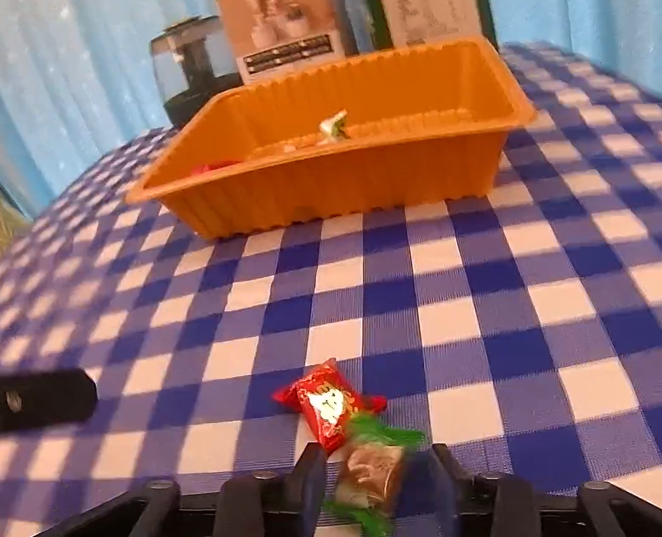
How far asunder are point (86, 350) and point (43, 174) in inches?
47.60

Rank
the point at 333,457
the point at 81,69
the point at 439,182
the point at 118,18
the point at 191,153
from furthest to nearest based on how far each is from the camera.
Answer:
the point at 81,69
the point at 118,18
the point at 191,153
the point at 439,182
the point at 333,457

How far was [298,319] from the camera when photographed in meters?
0.252

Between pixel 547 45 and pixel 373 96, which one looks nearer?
pixel 373 96

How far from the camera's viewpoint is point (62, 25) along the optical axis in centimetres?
87.8

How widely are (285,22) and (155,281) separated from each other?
36.3 centimetres

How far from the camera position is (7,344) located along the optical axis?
343 mm

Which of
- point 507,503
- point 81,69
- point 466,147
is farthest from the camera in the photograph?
point 81,69

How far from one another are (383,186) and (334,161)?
0.123 ft

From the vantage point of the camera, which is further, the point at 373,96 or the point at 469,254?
the point at 373,96

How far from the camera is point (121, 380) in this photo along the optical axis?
0.257 meters

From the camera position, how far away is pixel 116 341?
0.290 metres

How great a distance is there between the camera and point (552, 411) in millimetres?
163

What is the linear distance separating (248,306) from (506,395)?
15.7 cm

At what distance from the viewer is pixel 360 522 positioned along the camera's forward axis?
0.477 feet

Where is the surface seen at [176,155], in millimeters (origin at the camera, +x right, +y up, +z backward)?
(-126, 95, -368)

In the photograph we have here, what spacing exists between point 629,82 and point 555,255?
0.327 m

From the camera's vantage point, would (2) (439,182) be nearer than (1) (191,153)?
Yes

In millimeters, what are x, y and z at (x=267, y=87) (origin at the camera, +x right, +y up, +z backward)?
(-64, 180, -446)

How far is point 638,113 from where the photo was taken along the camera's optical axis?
0.349m

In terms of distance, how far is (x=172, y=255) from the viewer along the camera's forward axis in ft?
1.180

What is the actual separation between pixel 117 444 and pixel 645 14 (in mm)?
889

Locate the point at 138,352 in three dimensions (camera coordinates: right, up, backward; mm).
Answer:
(-119, -48, -272)
